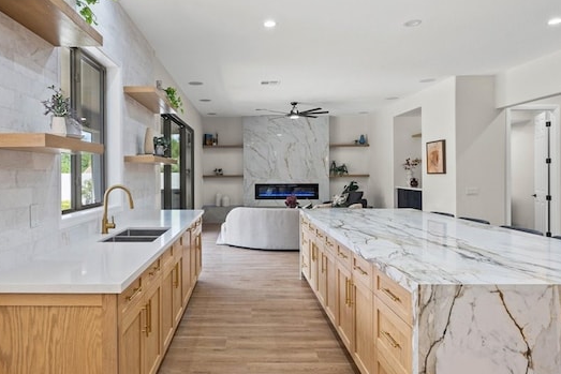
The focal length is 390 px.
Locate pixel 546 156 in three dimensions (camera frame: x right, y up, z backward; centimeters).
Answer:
(448, 51, -638)

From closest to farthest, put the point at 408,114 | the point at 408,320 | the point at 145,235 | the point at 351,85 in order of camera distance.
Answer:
the point at 408,320
the point at 145,235
the point at 351,85
the point at 408,114

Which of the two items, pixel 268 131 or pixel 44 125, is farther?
pixel 268 131

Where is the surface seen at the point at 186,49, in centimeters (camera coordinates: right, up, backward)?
(-114, 168, -484)

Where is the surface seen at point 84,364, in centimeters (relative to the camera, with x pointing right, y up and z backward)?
(-81, -73, -167)

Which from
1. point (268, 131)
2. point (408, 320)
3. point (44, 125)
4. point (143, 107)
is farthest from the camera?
point (268, 131)

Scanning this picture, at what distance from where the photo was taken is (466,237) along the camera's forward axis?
2.55 metres

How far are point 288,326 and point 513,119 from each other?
22.6ft

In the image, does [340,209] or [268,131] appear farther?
[268,131]

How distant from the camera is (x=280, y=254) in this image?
6416 mm

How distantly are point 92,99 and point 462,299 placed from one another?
3.17 m

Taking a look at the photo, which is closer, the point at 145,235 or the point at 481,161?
the point at 145,235

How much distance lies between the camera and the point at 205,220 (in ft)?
34.8

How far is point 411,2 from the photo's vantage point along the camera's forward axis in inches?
137

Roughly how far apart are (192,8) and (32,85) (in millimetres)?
1893

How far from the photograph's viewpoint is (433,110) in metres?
6.80

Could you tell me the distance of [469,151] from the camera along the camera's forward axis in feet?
19.9

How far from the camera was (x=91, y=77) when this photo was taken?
10.9 ft

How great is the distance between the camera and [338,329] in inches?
118

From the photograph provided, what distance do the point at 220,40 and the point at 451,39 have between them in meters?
2.64

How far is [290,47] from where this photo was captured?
15.6ft

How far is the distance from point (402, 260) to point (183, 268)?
2259mm

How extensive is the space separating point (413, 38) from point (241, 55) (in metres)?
2.12
